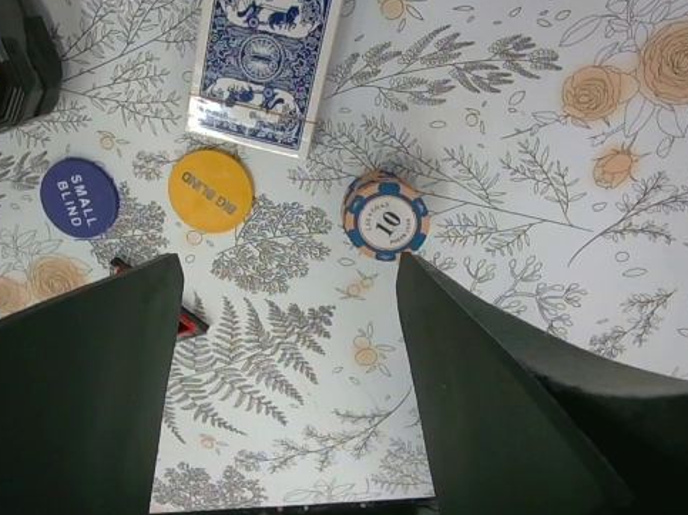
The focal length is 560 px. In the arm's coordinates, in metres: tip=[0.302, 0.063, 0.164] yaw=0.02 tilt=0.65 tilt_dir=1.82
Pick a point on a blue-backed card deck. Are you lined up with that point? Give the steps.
Blue-backed card deck: pixel (271, 9)
Spot straight below the gripper: (338, 162)
Gap right in the picture: about -0.030 m
Gap up in the picture: about 0.077 m
Picture right, in the arm's axes = (cos(yaw), sin(yaw)) = (cos(0.02), sin(0.02)) = (1.000, 0.020)
Picture up, in the arm's axes = (-sin(yaw), cos(yaw)) = (-0.020, 1.000)
Move = gap right * picture right + gap up * picture up = -0.030 * (1.000, 0.020) + 0.077 * (-0.020, 1.000) = (-0.032, 0.076) m
Target = tip + move = (0.302, 0.063) + (-0.032, 0.076) = (0.270, 0.139) m
Length of the move = sqrt((-0.032)^2 + 0.076^2) = 0.082 m
Lined up (within 0.02 m)? 0.082 >= 0.02, so no
